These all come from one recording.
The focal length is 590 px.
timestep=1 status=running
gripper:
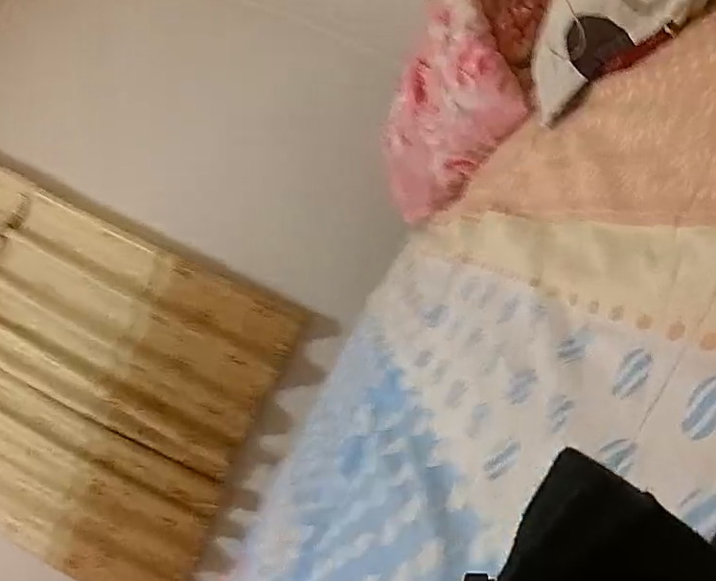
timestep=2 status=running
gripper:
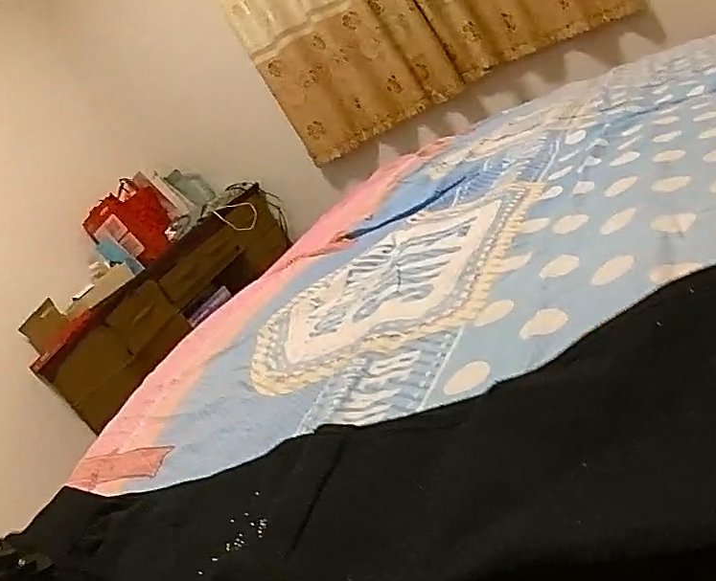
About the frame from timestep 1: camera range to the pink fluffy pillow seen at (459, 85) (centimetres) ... 91.8
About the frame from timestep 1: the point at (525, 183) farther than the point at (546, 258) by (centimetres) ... 17.9
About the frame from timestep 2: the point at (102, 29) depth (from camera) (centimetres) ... 273.6
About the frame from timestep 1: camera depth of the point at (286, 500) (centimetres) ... 111.8
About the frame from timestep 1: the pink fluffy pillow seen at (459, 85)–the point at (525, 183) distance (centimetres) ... 34.8
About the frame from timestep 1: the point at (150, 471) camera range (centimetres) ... 219.6
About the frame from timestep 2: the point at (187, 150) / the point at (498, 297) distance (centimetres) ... 275.9
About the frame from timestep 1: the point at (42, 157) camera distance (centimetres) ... 217.0
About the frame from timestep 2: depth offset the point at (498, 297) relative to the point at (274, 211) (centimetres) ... -242.7
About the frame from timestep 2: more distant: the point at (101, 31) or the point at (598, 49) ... point at (101, 31)
